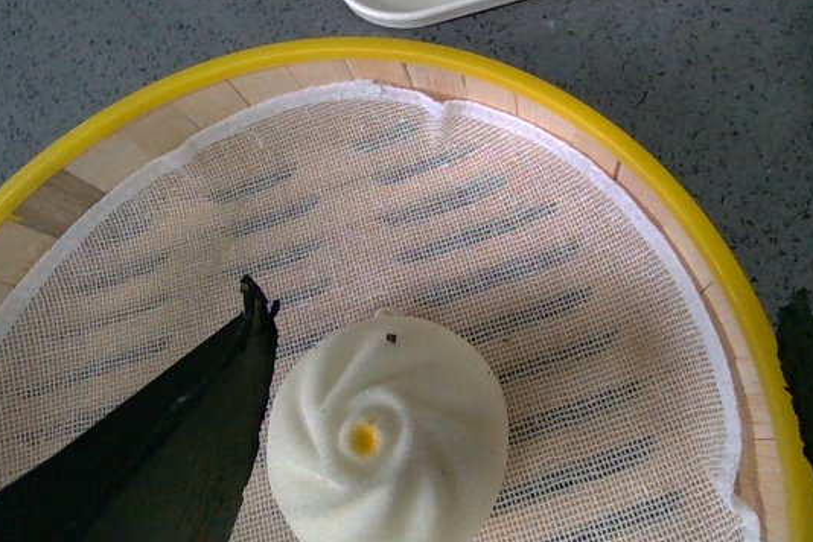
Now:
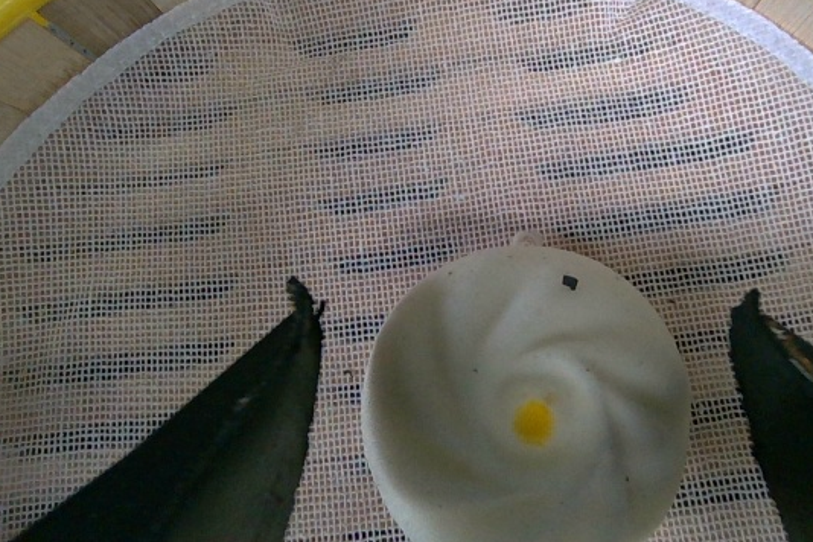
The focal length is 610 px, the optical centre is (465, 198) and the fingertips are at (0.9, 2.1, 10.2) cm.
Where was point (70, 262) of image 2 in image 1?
[55, 393]
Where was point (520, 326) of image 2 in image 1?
[355, 374]
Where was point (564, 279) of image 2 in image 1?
[387, 336]
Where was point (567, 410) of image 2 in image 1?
[386, 427]
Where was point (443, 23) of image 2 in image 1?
[315, 161]
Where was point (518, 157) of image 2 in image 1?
[380, 251]
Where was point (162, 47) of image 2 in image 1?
[109, 218]
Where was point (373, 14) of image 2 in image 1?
[263, 164]
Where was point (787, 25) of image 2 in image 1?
[540, 123]
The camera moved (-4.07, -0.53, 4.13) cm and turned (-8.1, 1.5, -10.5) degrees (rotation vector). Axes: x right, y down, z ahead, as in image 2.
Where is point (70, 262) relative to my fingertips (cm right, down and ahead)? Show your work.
In image 1: (55, 393)
Lens distortion: small
Without the rotation = (55, 393) rotated by (8.1, -1.5, 10.5) degrees = (22, 227)
Disparity in x = 22 − 70 = -48 px
Pixels from centre = 22 − 465 = -443 px
Depth = (focal length × move right − pixels from centre × move ahead) ÷ disparity = (610 × (-4.07) − (-443) × 4.13) ÷ (-48) = (-2482.7 − (-1829.59)) ÷ (-48) = -653.11 ÷ (-48) = 13.6 cm
Right of the camera = (x − centre x) × depth ÷ focal length = (70 − 465) × 13.6 ÷ 610 = -8.8 cm
Down from the camera = (y − centre y) × depth ÷ focal length = (262 − 198) × 13.6 ÷ 610 = 1.4 cm
Offset = (right, down, depth) − fingertips = (-8.8, 1.4, 13.6) − (0.9, 2.1, 10.2) = (-9.7, -0.7, 3.4) cm
Between the fingers? no
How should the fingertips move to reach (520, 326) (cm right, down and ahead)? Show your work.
In image 1: (355, 374)
Lens distortion: small
Without the rotation = (355, 374) rotated by (8.1, -1.5, 10.5) degrees = (320, 261)
Disparity in x = 320 − 520 = -200 px
Pixels from centre = 320 − 465 = -145 px
Depth = (focal length × move right − pixels from centre × move ahead) ÷ disparity = (610 × (-4.07) − (-145) × 4.13) ÷ (-200) = (-2482.7 − (-598.85)) ÷ (-200) = -1883.85 ÷ (-200) = 9.4 cm
Right of the camera = (x − centre x) × depth ÷ focal length = (520 − 465) × 9.4 ÷ 610 = 0.8 cm
Down from the camera = (y − centre y) × depth ÷ focal length = (326 − 198) × 9.4 ÷ 610 = 2.0 cm
Offset = (right, down, depth) − fingertips = (0.8, 2.0, 9.4) − (0.9, 2.1, 10.2) = (-0.1, -0.1, -0.8) cm
Between the fingers? yes
